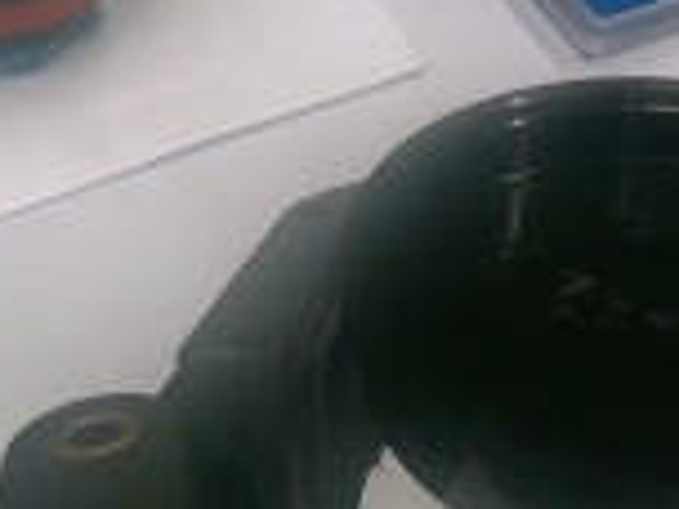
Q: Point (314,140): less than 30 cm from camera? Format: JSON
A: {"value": true}
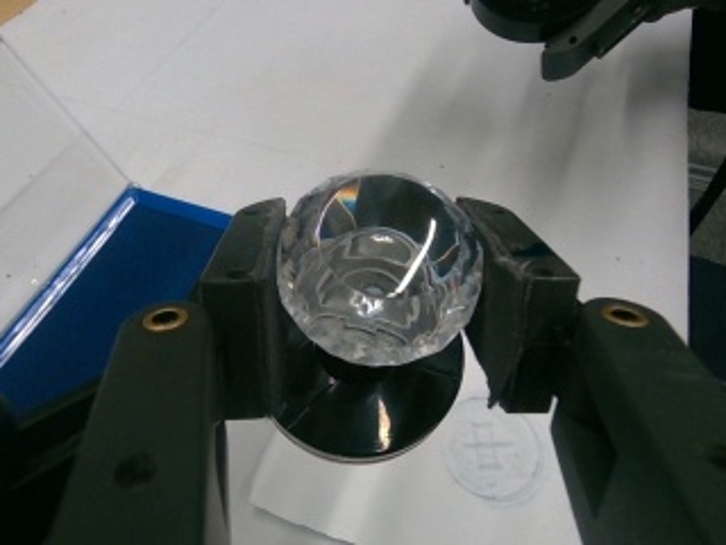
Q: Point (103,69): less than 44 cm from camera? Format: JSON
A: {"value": true}
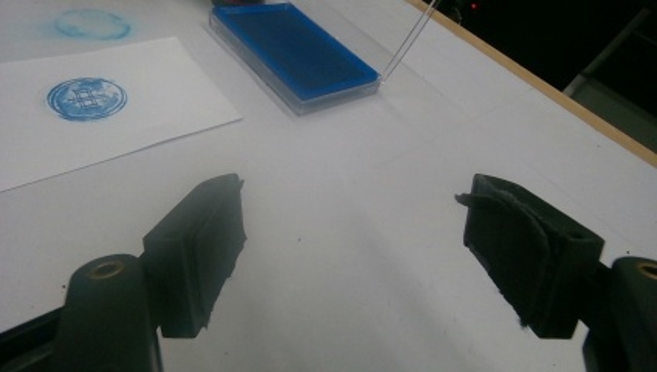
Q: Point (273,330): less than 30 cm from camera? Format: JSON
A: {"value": true}
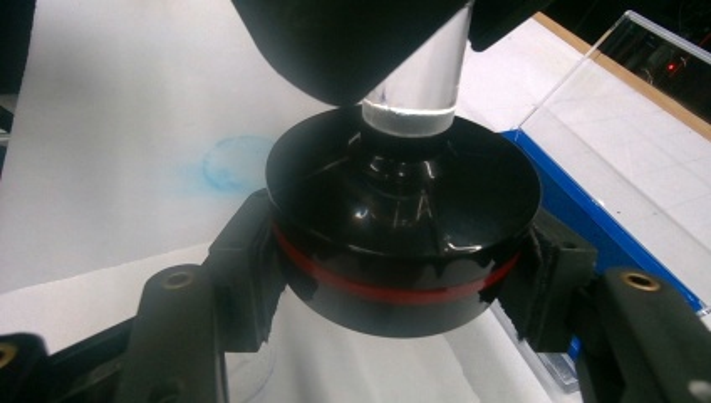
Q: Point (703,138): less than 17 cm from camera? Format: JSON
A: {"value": false}
